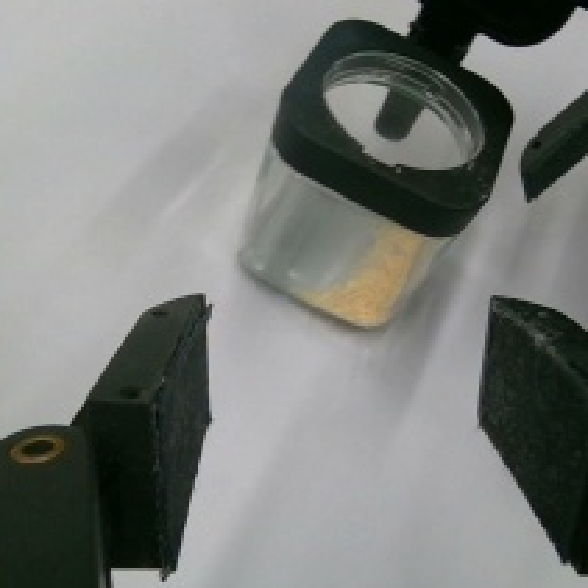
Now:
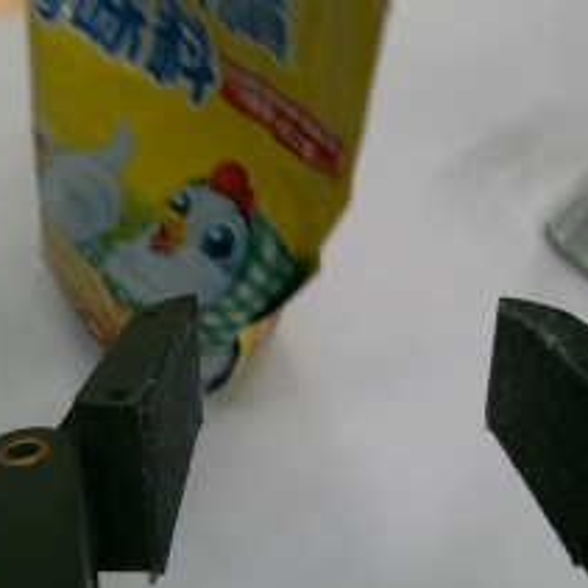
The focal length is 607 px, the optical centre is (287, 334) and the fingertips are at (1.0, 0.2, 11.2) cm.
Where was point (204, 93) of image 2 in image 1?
out of view
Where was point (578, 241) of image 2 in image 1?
[276, 267]
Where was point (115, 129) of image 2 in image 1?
out of view
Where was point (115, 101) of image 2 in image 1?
out of view
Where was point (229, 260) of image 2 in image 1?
out of view
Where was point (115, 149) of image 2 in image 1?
out of view
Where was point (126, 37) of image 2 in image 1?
out of view
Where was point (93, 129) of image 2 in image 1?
out of view
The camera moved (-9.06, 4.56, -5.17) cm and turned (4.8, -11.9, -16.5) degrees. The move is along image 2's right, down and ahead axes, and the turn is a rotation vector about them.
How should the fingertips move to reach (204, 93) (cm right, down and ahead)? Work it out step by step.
In image 1: out of view, so can't triangulate
Depth ≈ 14.0 cm
Right of the camera = (x − centre x) × depth / focal length = (204 − 287) × 14.0 / 607 = -1.9 cm
Down from the camera = (y − centre y) × depth / focal length = (93 − 334) × 14.0 / 607 = -5.6 cm
Offset = (right, down, depth) − fingertips = (-1.9, -5.6, 14.0) − (1.0, 0.2, 11.2) = (-2.9, -5.8, 2.8) cm
Would closing now pinch that exact spot? no
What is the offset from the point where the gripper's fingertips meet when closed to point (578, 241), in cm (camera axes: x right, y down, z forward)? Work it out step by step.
In image 1: (276, 267)
Lens distortion: small
Without the rotation = (276, 267) rotated by (-4.8, 11.9, 16.5) degrees = (414, 335)
Parallax in x = 414 − 578 = -164 px
Pixels from centre = 414 − 287 = 127 px
Depth = (focal length × move right − pixels from centre × move ahead) / parallax = (607 × (-9.06) − 127 × (-5.17)) / (-164) = (-5499.42 − (-656.59)) / (-164) = -4842.83 / (-164) = 29.5 cm
Right of the camera = (x − centre x) × depth / focal length = (578 − 287) × 29.5 / 607 = 14.1 cm
Down from the camera = (y − centre y) × depth / focal length = (241 − 334) × 29.5 / 607 = -4.5 cm
Offset = (right, down, depth) − fingertips = (14.1, -4.5, 29.5) − (1.0, 0.2, 11.2) = (13.1, -4.7, 18.3) cm
Would closing now pinch that exact spot? no
